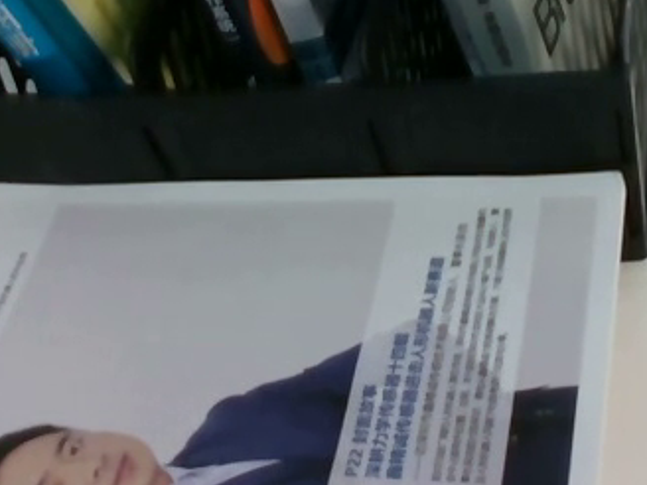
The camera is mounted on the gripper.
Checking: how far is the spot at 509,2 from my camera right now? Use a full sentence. The range from the camera to the spot at 509,2 is 39.1 centimeters.
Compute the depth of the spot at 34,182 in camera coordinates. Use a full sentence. From where the picture was taken, the spot at 34,182 is about 45.8 centimeters away.
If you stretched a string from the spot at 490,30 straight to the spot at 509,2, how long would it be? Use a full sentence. The estimated distance from the spot at 509,2 to the spot at 490,30 is 1.6 centimeters.
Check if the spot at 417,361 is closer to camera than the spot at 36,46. Yep.
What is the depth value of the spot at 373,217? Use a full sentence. The camera's distance to the spot at 373,217 comes out to 40.3 centimeters.
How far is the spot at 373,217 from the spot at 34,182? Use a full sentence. The real-world distance between the spot at 373,217 and the spot at 34,182 is approximately 13.6 centimeters.
